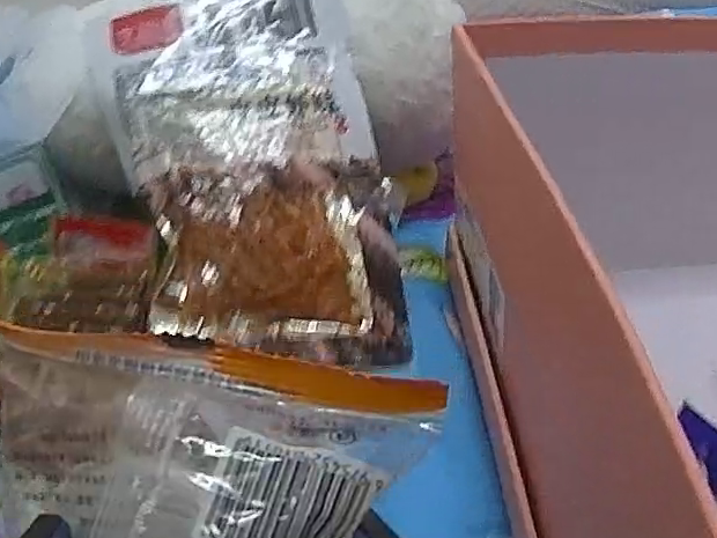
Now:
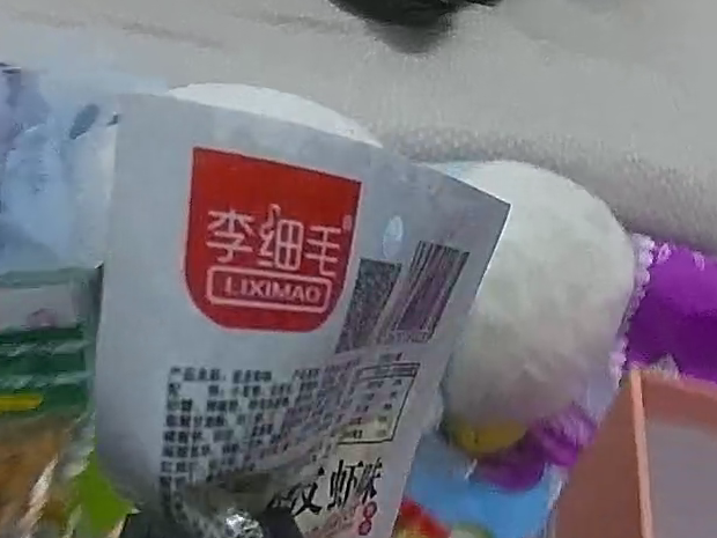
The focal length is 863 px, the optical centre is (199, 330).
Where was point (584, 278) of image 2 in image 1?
[420, 21]
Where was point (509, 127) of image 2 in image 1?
out of view
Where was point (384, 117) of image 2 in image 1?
hidden
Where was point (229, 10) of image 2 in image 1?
out of view
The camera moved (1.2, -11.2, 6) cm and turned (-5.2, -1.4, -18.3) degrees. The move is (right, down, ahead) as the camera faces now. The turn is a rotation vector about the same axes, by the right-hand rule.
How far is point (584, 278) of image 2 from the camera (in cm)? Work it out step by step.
Same point in image 1: (420, 21)
Lens distortion: too large to triangulate
Depth ≈ 29.8 cm
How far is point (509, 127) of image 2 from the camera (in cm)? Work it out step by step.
Same point in image 1: out of view, so can't triangulate
Depth ≈ 44.6 cm
